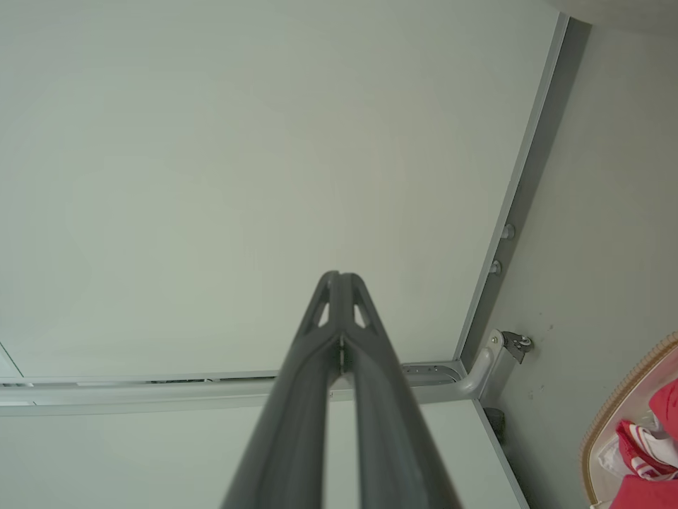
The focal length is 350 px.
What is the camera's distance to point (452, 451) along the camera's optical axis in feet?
2.40

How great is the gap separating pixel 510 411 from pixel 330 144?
73.9 cm

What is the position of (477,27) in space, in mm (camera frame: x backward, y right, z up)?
(-540, 217, 356)

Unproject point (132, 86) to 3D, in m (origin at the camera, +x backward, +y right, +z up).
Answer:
(-0.528, -0.326, 0.265)

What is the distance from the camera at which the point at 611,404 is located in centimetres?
38.8

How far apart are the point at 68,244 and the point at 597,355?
97.4 cm

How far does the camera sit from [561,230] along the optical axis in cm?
65.8

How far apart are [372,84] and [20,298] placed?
825mm

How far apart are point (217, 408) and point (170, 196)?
1.570 ft

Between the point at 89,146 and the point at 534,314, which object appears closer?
the point at 89,146

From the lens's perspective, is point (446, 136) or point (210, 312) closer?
point (446, 136)

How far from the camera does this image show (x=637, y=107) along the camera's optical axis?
49.5 centimetres

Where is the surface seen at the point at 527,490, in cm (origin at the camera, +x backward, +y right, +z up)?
(-76.3, 41.9, -52.6)

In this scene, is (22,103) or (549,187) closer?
(22,103)

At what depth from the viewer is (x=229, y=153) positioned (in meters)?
0.61

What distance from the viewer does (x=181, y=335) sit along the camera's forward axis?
2.613 ft

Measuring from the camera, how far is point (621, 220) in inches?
20.89

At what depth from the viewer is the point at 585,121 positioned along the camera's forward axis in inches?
23.25

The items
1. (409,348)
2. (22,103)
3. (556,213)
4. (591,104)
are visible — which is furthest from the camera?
(409,348)

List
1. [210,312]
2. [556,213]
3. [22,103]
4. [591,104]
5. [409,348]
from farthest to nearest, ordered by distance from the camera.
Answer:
[409,348] > [210,312] > [556,213] > [591,104] > [22,103]

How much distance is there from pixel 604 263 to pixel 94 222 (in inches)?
35.12

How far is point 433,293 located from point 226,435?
1.829 feet

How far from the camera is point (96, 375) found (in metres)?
0.83
